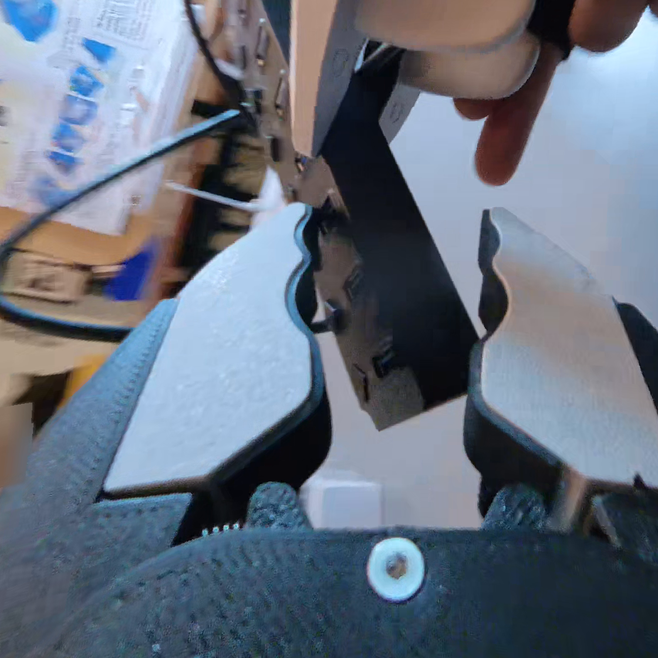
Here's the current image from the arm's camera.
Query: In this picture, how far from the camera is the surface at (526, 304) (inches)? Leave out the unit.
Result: 3.4
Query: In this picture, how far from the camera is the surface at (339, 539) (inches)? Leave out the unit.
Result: 2.3
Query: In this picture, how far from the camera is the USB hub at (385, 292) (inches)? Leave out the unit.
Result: 4.7
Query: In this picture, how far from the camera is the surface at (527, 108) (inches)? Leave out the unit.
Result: 5.5
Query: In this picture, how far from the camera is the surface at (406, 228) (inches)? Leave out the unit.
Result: 4.9
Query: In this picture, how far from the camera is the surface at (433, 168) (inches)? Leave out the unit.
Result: 12.2
